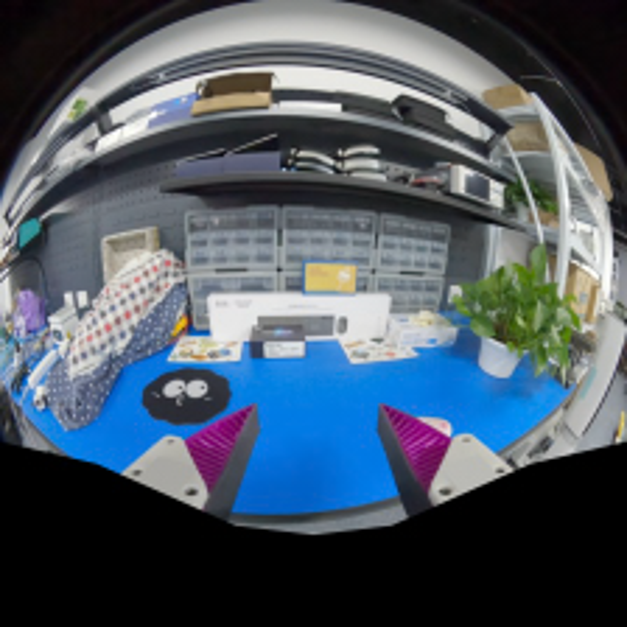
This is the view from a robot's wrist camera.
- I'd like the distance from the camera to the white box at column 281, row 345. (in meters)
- About 0.625 meters.
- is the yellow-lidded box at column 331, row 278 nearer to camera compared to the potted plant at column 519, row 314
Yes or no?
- No
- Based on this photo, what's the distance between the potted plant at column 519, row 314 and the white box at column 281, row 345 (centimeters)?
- ~61.0 centimeters
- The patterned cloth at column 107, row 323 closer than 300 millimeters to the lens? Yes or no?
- No
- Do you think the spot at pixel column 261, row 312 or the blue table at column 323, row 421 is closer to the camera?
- Should be the blue table at column 323, row 421.
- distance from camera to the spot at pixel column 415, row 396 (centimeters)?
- Depth: 49.5 centimeters.
